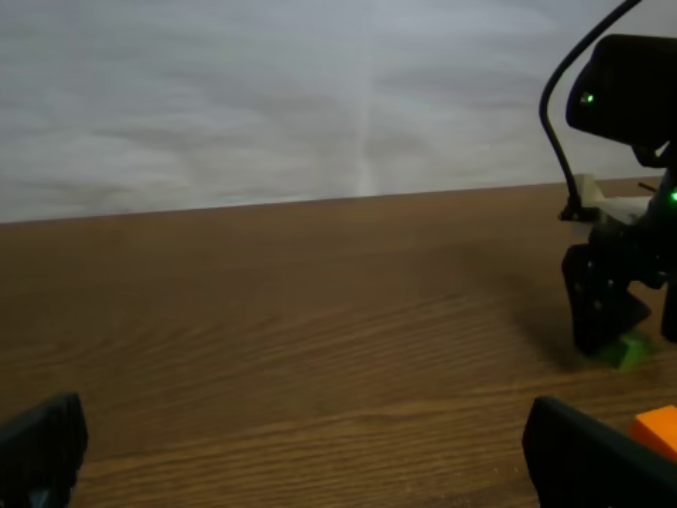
Which is the more faraway one, the spot at pixel <389, 418> or the spot at pixel <179, 236>?
It's the spot at pixel <179, 236>.
Depth of the spot at pixel <224, 79> from the viewer?
I'd say 55.9 cm.
In terms of depth, which comes first from the camera: the spot at pixel <103, 85> or the spot at pixel <360, 170>?
The spot at pixel <103, 85> is nearer the lens.
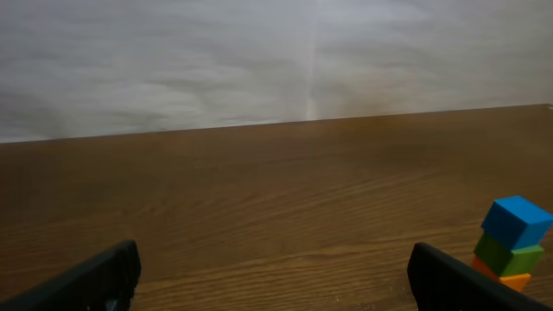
Which is the more faraway one, the spot at pixel <415, 128> or the spot at pixel <321, 166>?
It's the spot at pixel <415, 128>.
Depth of the spot at pixel <166, 180> from the viewer?
I'd say 44.8 cm.
In terms of depth, which comes first from the camera: the spot at pixel <293, 31> or the spot at pixel <510, 218>?
The spot at pixel <510, 218> is nearer the lens.
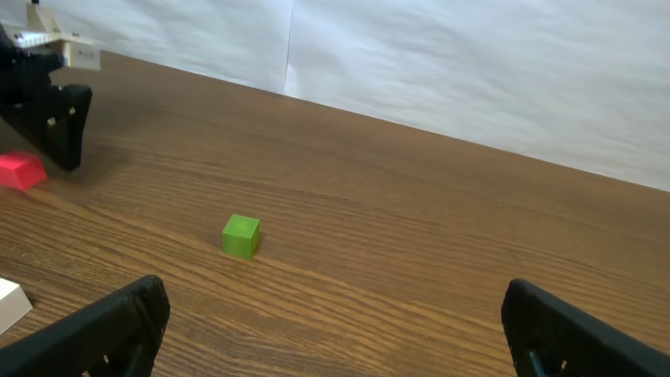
Depth of the spot at pixel <223, 355> from the viewer?
I'd say 23.6 cm.
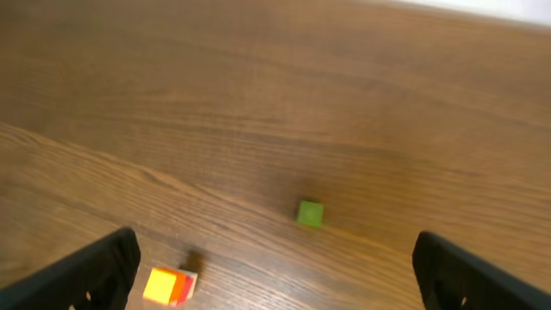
Depth of the spot at pixel <145, 165> from the viewer?
I'd say 38.9 cm.
